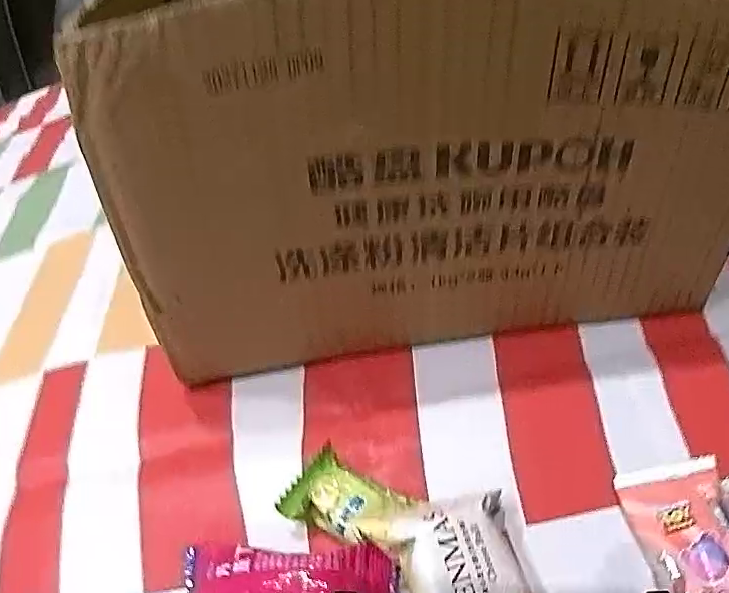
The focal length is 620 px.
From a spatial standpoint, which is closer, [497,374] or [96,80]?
[96,80]

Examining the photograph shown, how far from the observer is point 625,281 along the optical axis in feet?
0.759

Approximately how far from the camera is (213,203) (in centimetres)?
18.8

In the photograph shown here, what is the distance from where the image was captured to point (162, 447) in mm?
230

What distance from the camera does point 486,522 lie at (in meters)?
0.165

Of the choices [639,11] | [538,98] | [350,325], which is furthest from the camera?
[350,325]

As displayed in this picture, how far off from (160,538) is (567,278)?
0.179 meters

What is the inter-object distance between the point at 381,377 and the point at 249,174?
0.328 ft

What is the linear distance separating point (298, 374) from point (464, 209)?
0.095 m

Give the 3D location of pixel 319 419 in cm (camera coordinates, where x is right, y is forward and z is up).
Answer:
(-1.7, 23.0, -4.6)

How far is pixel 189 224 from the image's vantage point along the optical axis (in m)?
0.192

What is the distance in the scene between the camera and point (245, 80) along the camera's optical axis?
0.162 meters

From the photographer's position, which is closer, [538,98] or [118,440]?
[538,98]

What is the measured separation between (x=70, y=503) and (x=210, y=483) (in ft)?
0.206

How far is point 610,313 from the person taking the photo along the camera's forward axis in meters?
0.246

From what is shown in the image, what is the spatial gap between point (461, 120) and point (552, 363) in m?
0.111

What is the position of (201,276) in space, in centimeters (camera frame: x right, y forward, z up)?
(-5.6, 20.8, 0.9)

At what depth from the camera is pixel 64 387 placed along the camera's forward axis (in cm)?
26.2

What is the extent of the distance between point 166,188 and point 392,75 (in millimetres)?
73

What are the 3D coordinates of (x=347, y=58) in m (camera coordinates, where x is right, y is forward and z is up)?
(-0.007, 0.160, 0.065)

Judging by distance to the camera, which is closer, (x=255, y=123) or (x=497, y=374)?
(x=255, y=123)

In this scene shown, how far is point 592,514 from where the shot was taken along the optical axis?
0.618ft

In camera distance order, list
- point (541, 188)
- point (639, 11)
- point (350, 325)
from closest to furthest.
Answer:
point (639, 11) < point (541, 188) < point (350, 325)
